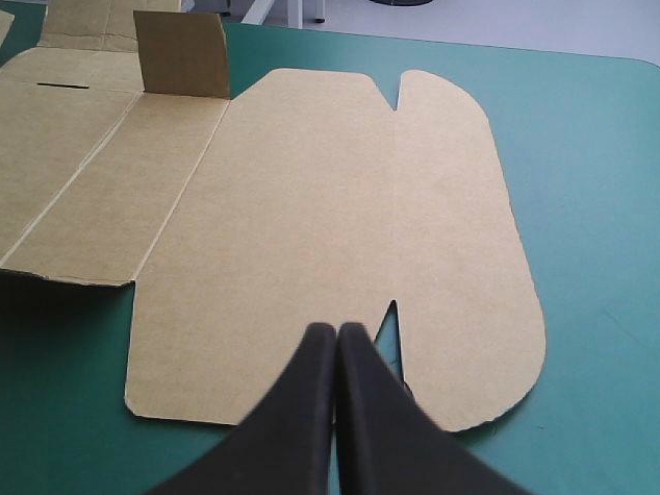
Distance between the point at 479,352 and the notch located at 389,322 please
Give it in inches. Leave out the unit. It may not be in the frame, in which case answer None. 2
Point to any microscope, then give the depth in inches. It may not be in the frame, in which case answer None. None
